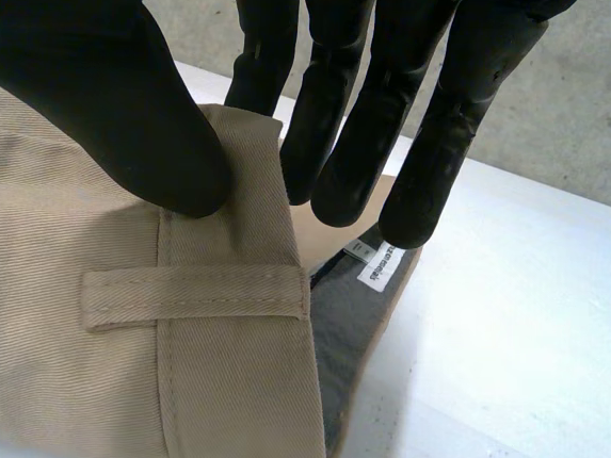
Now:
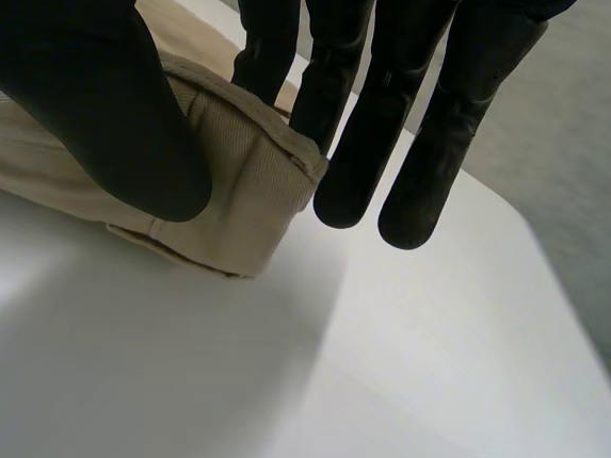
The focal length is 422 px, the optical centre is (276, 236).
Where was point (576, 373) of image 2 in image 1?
out of view
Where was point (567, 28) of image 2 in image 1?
out of view
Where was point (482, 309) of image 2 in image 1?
out of view
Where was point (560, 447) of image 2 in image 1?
out of view
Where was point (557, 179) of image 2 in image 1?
out of view
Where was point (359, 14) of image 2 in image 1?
on the gripper
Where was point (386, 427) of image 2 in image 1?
out of view
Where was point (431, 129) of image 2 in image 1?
on the gripper
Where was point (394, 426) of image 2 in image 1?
out of view
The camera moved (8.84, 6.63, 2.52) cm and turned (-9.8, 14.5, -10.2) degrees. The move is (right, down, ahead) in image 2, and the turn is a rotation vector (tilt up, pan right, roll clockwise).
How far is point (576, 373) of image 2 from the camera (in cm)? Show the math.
In image 1: out of view, so can't triangulate
Depth by eye ~ 34.1 cm
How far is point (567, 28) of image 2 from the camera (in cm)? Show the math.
In image 1: out of view, so can't triangulate
Depth by eye ~ 54.0 cm
